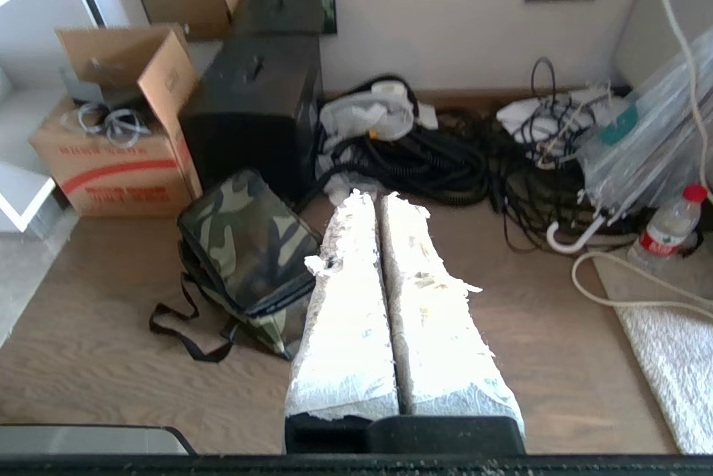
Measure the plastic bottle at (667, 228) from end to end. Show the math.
Physical span ≈ 19.4 cm
Edges: (638, 266), (702, 186)
Span in the image = √((702 − 638)² + (266 − 186)²) = 102 px
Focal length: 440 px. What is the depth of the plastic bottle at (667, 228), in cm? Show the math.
Depth = focal length × physical span / span in the image = 440 × 19.4 / 102 = 83.7 cm
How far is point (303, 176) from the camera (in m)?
1.001
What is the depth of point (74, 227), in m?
1.045
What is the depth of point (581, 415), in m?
0.697
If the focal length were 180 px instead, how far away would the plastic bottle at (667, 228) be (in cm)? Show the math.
Depth = focal length × physical span / span in the image = 180 × 19.4 / 102 = 34.2 cm
